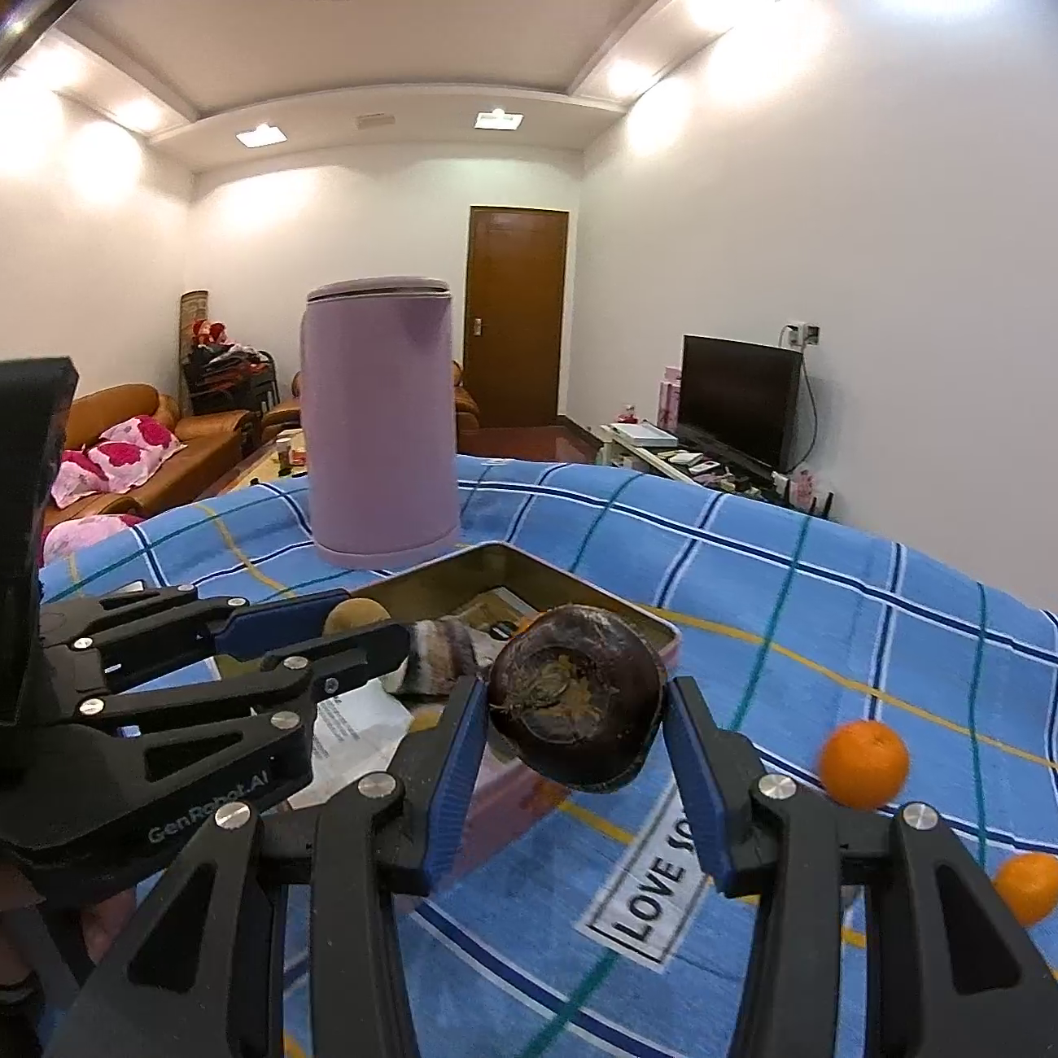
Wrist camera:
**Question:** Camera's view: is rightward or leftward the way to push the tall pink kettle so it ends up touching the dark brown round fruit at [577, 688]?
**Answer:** Rightward.

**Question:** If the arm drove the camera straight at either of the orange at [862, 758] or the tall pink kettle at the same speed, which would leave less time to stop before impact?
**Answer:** The orange.

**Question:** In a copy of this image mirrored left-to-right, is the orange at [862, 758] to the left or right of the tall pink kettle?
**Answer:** Left.

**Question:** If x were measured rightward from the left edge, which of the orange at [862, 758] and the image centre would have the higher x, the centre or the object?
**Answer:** The object.

